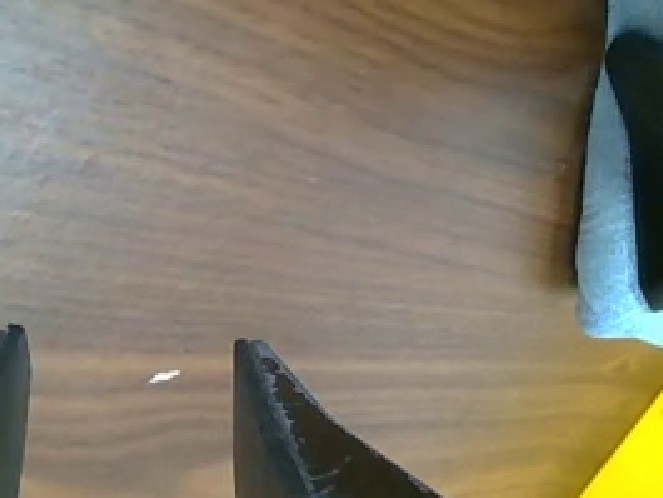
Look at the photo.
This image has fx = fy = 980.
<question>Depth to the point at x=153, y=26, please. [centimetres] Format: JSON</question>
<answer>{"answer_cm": 20.1}</answer>
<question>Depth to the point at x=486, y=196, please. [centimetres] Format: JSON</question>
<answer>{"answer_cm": 30.9}</answer>
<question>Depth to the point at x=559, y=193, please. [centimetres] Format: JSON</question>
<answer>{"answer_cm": 33.3}</answer>
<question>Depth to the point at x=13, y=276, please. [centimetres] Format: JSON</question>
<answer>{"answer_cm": 21.6}</answer>
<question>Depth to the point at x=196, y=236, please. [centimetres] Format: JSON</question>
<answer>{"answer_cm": 24.3}</answer>
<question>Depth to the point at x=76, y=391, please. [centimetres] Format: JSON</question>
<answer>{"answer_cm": 24.9}</answer>
